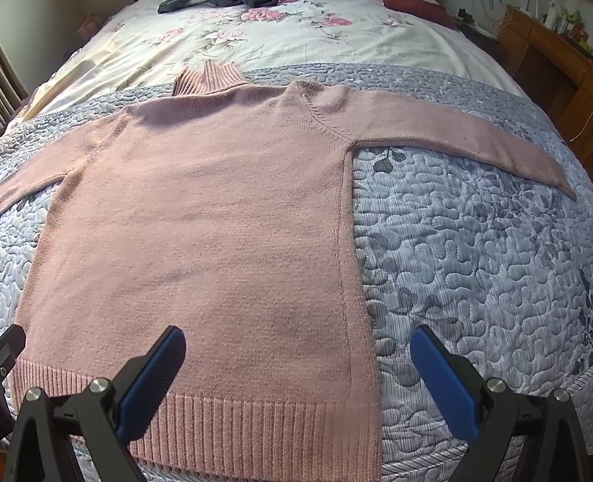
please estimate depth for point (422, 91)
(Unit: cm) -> 42.6
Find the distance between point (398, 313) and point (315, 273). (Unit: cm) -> 8.6
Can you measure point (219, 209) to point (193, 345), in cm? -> 15.2
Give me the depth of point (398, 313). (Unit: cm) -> 23.3
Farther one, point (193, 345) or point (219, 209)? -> point (219, 209)
